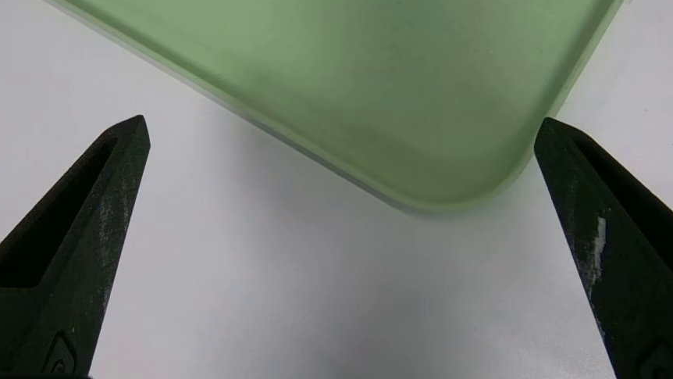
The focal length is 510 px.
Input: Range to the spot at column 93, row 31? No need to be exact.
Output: 24 centimetres
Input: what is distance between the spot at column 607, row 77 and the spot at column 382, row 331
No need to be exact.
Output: 13 centimetres
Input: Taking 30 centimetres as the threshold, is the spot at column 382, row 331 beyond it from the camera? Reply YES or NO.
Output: NO
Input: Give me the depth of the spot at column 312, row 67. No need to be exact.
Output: 22 centimetres
